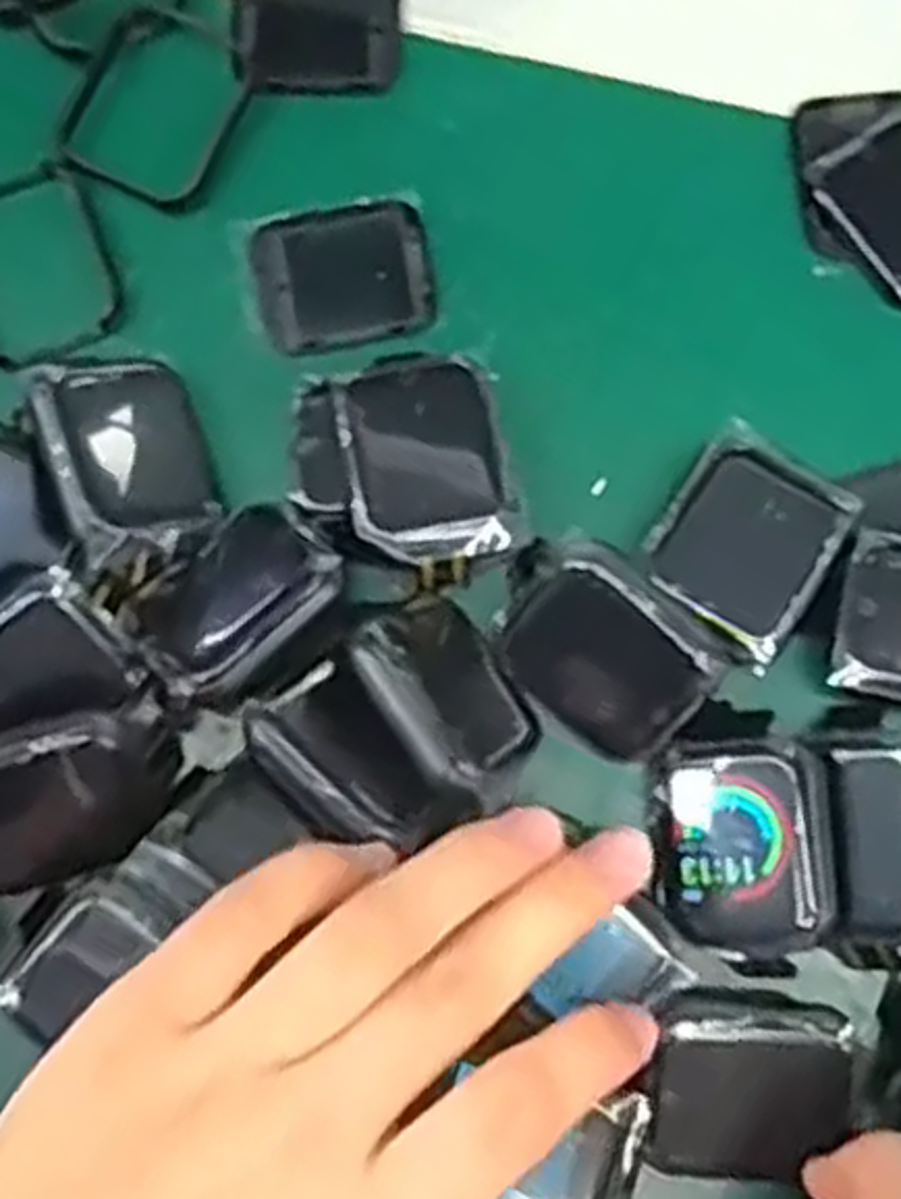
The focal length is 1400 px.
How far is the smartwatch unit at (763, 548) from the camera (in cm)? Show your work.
Opposite edges: (794, 463), (695, 615)
Real size ~ 3.9 cm
Size in pixels = sqrt((794 - 695)**2 + (615 - 463)**2) = 181 px
Depth = focal length * real size / size in pixels = 1400 * 3.9 / 181 = 30.2 cm
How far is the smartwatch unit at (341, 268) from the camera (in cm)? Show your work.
Opposite edges: (254, 297), (431, 264)
Real size ~ 4.2 cm
Size in pixels = sqrt((431 - 254)**2 + (297 - 264)**2) = 180 px
Depth = focal length * real size / size in pixels = 1400 * 4.2 / 180 = 32.7 cm
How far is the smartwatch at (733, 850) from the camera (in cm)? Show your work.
Opposite edges: (743, 742), (743, 960)
Real size ~ 4.5 cm
Size in pixels = 960 - 742 = 218 px
Depth = focal length * real size / size in pixels = 1400 * 4.5 / 218 = 28.9 cm
